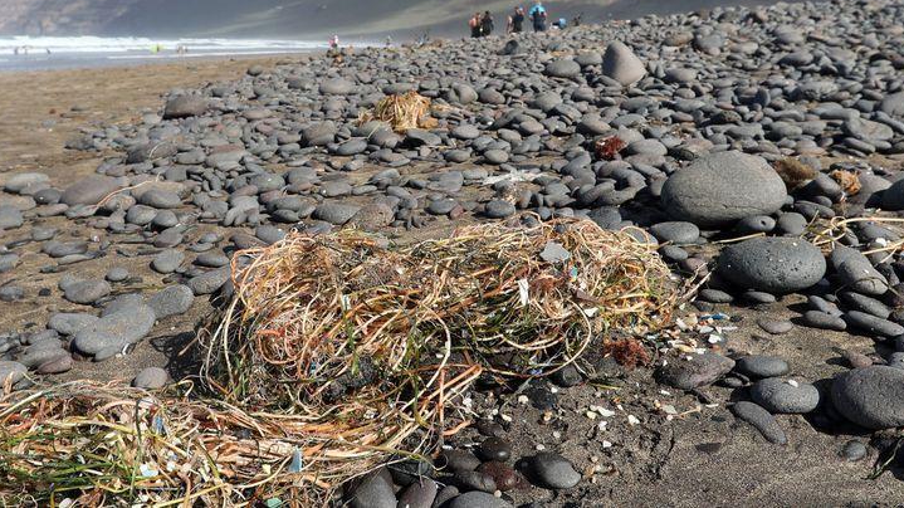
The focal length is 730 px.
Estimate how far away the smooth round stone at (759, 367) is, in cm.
280.4
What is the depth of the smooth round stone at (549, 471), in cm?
236.3
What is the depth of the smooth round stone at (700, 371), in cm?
283.6
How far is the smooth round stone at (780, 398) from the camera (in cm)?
261.9
